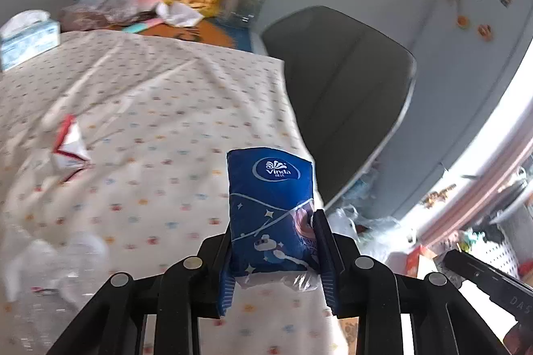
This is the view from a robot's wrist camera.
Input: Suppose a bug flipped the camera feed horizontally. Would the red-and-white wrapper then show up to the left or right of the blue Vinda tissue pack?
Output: right
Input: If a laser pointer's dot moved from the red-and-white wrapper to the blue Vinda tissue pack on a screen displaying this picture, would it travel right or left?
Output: right
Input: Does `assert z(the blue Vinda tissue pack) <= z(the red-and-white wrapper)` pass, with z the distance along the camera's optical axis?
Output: yes
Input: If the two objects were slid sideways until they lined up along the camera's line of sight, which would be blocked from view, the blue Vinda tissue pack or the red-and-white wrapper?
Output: the red-and-white wrapper
